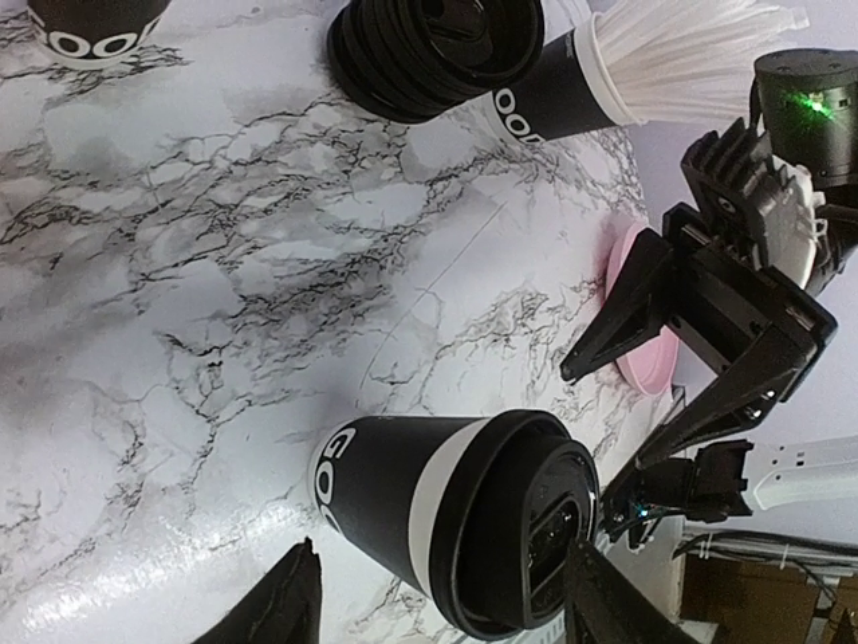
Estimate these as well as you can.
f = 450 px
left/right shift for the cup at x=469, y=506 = Right by 0.01 m
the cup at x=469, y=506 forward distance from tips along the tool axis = 0.03 m
